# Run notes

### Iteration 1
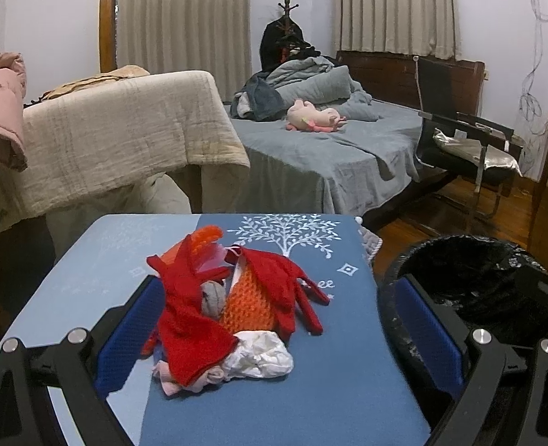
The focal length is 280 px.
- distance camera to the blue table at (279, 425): 8.8 inches

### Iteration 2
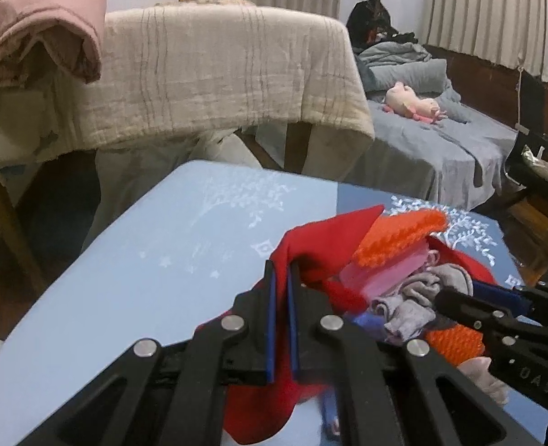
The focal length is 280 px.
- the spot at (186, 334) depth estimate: 8.6 inches
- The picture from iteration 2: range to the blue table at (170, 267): 10.9 inches
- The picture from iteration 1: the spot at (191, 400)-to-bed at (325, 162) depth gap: 30.0 inches

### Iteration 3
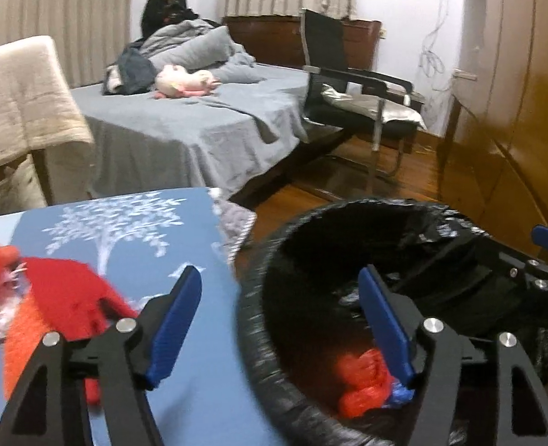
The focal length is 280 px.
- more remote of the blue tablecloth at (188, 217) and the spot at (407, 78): The spot at (407, 78)
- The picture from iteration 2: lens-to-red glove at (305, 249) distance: 4.9 inches
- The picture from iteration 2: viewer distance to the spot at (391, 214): 15.2 inches
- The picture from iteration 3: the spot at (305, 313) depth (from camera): 12.0 inches
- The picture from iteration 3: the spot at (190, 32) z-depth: 52.9 inches
